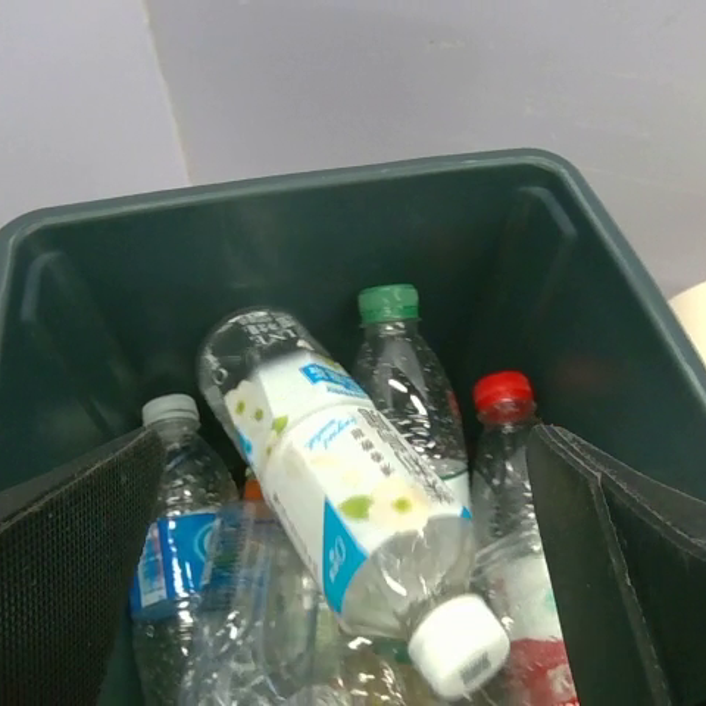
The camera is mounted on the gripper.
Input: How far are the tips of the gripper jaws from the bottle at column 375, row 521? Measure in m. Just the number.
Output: 0.080
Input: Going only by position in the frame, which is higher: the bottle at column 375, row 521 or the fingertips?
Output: the fingertips
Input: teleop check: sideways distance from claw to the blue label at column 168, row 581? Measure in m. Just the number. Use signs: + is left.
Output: +0.094
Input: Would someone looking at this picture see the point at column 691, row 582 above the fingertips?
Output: no
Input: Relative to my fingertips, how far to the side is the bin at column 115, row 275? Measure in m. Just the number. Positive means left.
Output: +0.115
